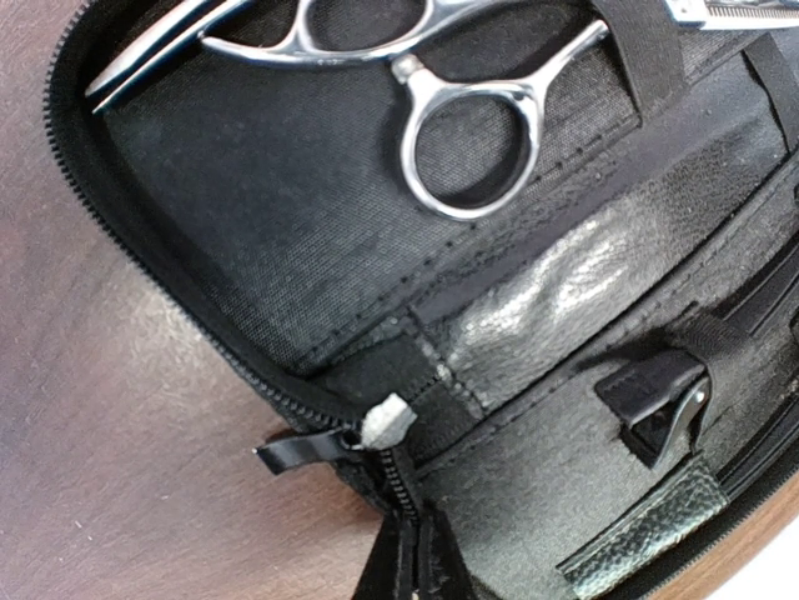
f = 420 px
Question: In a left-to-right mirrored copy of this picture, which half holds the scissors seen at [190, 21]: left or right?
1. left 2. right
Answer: 2

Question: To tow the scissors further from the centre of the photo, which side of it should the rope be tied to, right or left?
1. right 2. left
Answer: 2

